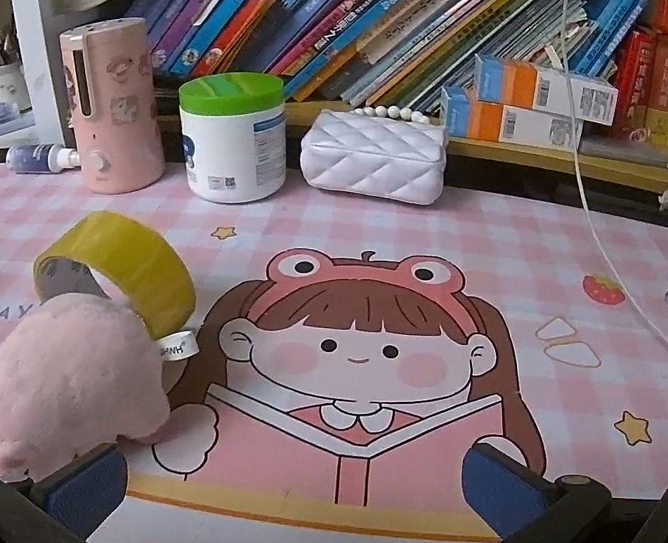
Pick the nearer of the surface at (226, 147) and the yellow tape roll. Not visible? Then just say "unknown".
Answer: the yellow tape roll
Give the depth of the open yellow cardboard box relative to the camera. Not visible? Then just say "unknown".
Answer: unknown
